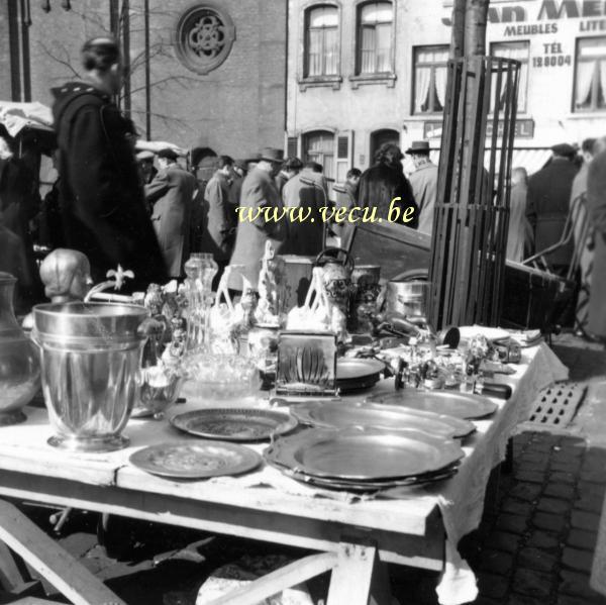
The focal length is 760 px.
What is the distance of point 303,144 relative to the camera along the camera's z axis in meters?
18.2

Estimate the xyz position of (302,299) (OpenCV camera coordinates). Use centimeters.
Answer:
(0, -1, 326)

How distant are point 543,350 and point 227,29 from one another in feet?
57.6

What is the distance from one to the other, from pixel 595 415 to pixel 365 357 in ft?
9.64

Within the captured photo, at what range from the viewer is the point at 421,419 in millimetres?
1814

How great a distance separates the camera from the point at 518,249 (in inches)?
287

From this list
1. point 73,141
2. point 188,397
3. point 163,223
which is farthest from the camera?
point 163,223

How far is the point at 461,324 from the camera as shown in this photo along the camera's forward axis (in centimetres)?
490

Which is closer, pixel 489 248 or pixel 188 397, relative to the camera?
pixel 188 397

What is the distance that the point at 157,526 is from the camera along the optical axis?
306cm

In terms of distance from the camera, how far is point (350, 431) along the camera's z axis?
1699 millimetres

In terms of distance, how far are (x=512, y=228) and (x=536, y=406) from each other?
2.53 meters

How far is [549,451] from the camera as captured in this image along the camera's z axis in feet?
14.2

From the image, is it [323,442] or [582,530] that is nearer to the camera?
[323,442]

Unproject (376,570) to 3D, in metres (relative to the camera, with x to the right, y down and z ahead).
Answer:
(0.14, 0.52, 1.47)

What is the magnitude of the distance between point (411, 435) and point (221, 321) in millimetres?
991

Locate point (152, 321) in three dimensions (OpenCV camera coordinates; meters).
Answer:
(-0.33, 0.04, 1.64)

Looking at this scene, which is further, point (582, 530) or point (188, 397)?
point (582, 530)

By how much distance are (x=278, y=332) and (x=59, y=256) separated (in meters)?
0.69

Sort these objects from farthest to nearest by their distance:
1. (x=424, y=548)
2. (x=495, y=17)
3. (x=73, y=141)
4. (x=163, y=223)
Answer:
(x=495, y=17)
(x=163, y=223)
(x=73, y=141)
(x=424, y=548)

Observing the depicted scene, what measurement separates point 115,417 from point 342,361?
1.06m

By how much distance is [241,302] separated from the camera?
2.72 m

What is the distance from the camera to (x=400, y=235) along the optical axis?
217 inches
